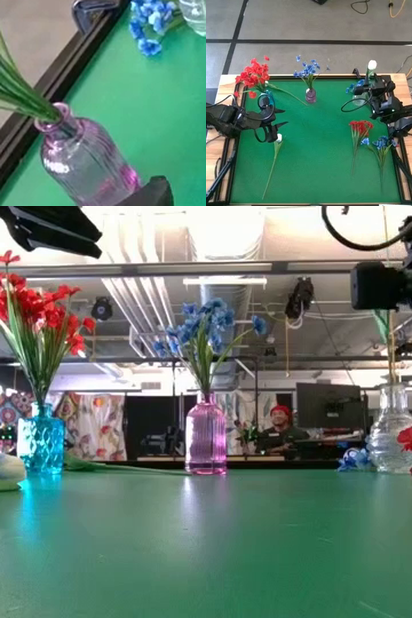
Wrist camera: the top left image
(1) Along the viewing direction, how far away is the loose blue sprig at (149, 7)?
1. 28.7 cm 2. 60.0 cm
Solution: 2.
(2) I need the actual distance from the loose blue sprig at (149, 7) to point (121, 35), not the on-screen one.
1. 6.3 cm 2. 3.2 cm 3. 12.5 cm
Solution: 1.
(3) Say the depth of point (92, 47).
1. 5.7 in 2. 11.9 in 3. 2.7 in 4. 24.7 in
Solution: 4.
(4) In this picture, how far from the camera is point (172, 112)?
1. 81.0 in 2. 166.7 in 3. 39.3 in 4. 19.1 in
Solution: 4.
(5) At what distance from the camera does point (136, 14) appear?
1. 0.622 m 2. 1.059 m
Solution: 1.
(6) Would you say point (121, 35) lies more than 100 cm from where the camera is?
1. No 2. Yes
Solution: 1.
